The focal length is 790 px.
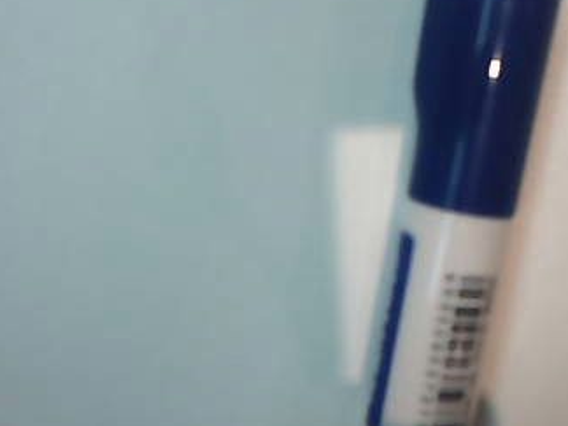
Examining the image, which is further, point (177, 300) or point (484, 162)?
point (177, 300)

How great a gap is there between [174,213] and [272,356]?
2.6 centimetres

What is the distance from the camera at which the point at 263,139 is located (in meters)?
0.115

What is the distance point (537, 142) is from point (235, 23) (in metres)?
0.045

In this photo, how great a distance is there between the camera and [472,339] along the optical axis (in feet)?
0.335

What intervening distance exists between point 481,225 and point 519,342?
0.089 ft

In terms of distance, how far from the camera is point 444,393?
0.337ft

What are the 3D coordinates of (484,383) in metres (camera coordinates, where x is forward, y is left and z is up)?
(0.118, -0.030, -0.026)

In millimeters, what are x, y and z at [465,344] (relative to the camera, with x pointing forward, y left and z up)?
(102, -24, -17)

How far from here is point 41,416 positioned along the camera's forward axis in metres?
0.128

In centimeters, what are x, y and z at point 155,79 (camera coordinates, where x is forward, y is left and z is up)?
(11.6, 1.8, 1.9)

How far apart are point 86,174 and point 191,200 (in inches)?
0.60

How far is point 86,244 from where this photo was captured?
4.81 inches

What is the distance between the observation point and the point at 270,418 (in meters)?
0.123

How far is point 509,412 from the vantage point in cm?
11.8

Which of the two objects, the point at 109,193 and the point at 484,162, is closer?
the point at 484,162

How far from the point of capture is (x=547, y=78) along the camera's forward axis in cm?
10.8

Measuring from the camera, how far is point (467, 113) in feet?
0.316

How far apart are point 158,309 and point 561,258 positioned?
60 millimetres

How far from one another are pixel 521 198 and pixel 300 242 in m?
0.033
